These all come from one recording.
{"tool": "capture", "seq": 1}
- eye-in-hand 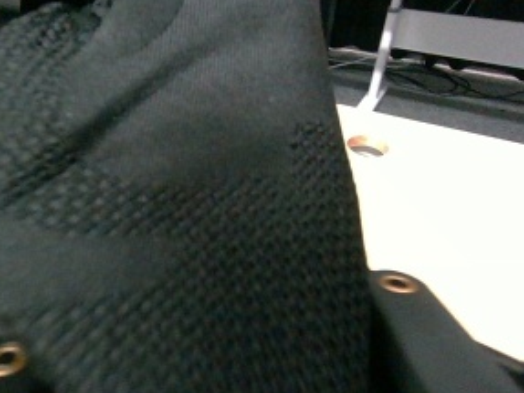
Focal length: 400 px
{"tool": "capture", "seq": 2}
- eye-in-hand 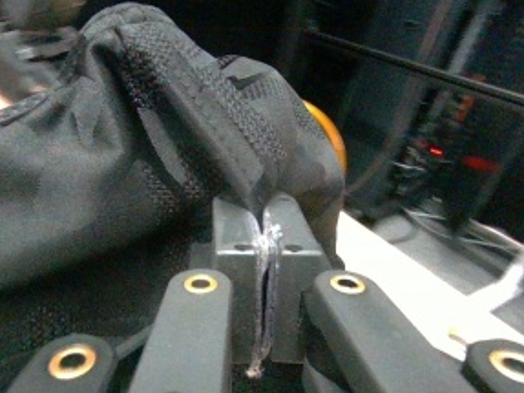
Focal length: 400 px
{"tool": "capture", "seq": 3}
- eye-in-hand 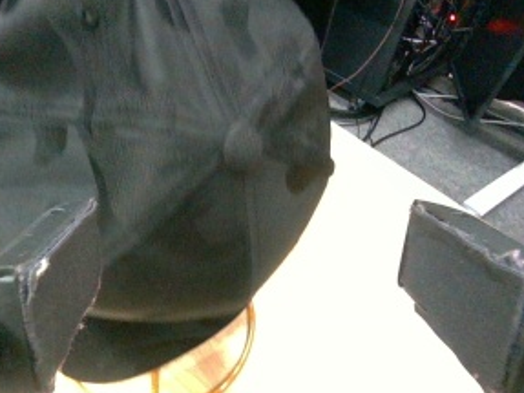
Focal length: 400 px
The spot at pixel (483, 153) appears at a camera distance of 1.712m.
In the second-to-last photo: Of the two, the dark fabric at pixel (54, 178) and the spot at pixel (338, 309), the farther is the dark fabric at pixel (54, 178).
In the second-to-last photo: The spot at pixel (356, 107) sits 1.764m from the camera.
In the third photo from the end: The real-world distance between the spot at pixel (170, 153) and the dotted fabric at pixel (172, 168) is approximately 0.003m.
